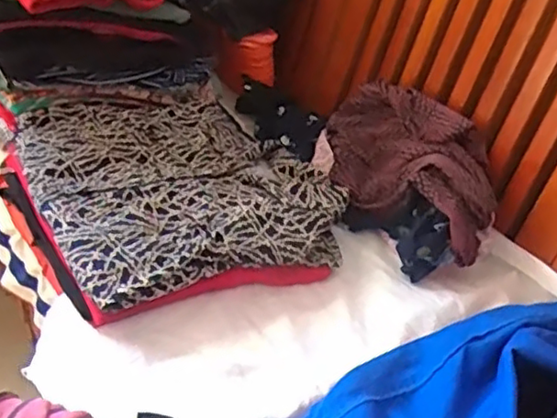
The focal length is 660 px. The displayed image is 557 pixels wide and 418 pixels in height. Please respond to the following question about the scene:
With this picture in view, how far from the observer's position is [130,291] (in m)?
0.620

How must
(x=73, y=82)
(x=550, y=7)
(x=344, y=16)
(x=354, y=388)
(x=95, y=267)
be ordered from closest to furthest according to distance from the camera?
(x=354, y=388), (x=95, y=267), (x=550, y=7), (x=73, y=82), (x=344, y=16)

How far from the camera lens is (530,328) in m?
0.626

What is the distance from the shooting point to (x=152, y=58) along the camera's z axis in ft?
2.972

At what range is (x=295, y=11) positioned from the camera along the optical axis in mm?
1088

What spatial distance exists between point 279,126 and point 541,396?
54.7 cm

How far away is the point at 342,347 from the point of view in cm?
65.3

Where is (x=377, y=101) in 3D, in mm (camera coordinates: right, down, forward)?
(133, -145, 884)

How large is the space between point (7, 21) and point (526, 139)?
0.622 metres

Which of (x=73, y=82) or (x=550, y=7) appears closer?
(x=550, y=7)

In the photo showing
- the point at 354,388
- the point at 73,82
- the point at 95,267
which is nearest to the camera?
the point at 354,388

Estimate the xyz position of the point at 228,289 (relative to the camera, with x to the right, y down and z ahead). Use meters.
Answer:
(-0.052, 0.085, 0.690)

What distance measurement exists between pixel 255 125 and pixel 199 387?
49.3cm

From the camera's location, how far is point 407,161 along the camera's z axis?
804mm

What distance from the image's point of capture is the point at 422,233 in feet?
2.404

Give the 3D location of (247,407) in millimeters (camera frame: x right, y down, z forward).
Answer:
(-28, 179, 589)

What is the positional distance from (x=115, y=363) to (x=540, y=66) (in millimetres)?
572

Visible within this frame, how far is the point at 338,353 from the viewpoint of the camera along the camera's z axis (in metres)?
0.647

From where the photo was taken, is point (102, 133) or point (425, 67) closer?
point (102, 133)

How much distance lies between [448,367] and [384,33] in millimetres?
524

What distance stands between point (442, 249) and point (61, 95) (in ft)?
1.680

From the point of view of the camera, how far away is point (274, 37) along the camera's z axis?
3.528 feet
